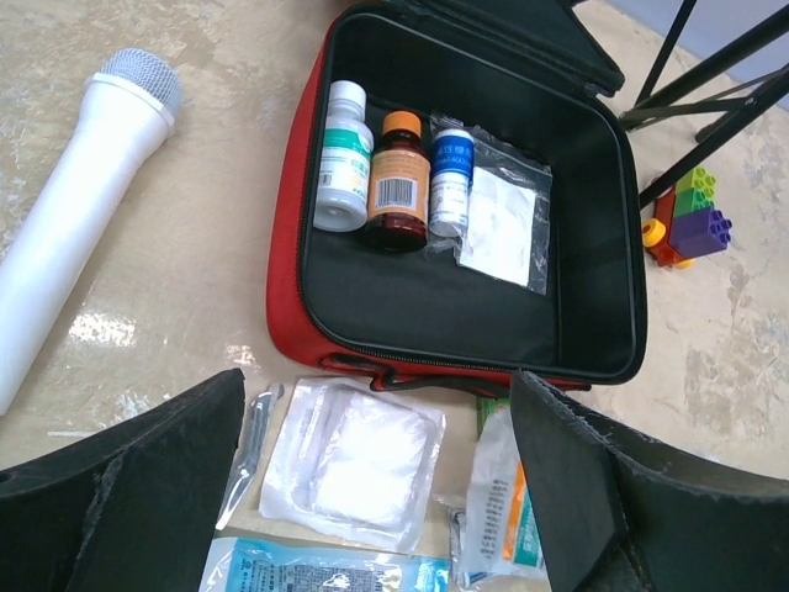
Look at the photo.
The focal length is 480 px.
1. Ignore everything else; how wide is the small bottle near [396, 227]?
3.9 centimeters.
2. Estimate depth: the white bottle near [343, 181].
30.1 centimeters.
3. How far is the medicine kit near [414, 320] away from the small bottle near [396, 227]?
7.3 centimeters.
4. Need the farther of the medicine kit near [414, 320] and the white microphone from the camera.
The medicine kit.
